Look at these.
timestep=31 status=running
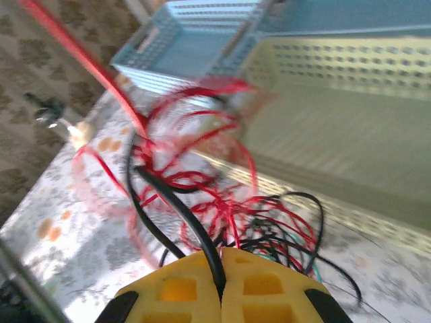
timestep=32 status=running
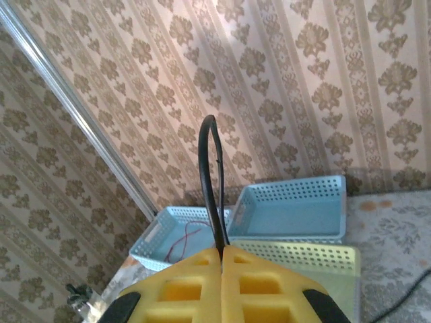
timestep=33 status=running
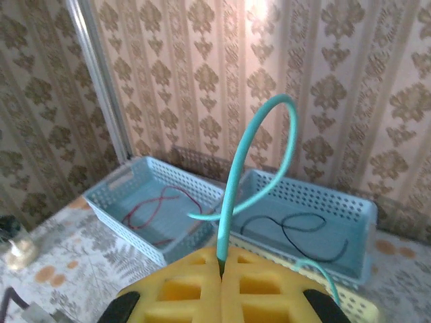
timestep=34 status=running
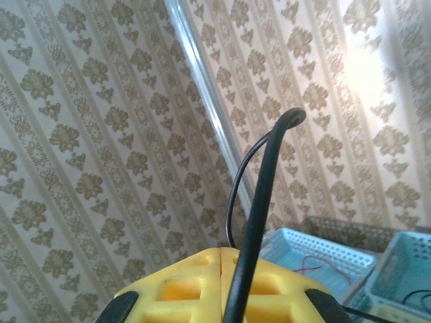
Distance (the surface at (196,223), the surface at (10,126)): 22 inches
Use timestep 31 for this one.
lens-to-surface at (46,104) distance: 21 inches
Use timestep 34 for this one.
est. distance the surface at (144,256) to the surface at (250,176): 17 inches
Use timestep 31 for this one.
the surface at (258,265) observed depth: 3 inches
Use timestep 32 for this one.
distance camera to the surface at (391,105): 23 inches
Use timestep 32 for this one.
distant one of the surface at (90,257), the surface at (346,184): the surface at (90,257)
